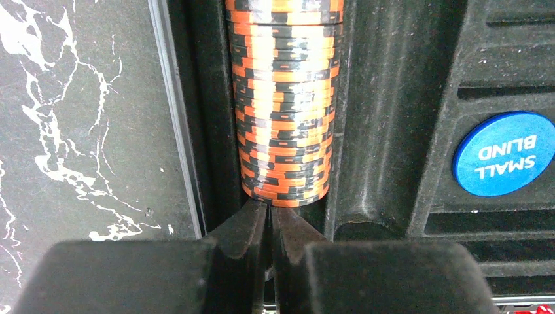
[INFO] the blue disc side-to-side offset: 12 cm to the right
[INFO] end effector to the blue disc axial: 1 cm
